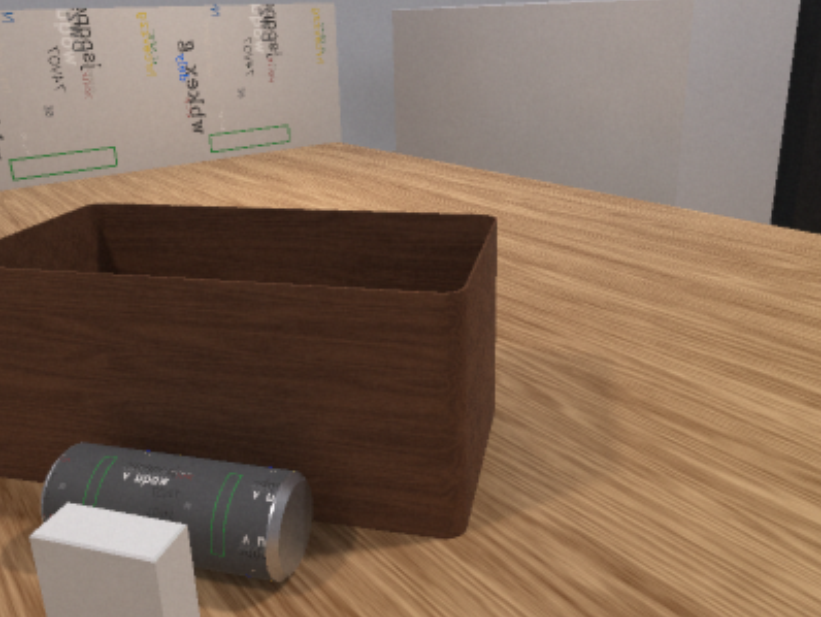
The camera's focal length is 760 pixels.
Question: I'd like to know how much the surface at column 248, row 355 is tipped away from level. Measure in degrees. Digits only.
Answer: 90

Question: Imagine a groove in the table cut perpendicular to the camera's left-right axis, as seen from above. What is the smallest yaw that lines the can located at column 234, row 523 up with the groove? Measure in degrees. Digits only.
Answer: 76

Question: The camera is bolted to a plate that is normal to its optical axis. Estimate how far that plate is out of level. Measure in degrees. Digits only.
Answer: 68

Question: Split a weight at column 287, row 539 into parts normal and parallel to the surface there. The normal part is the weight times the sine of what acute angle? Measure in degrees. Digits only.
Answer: 1

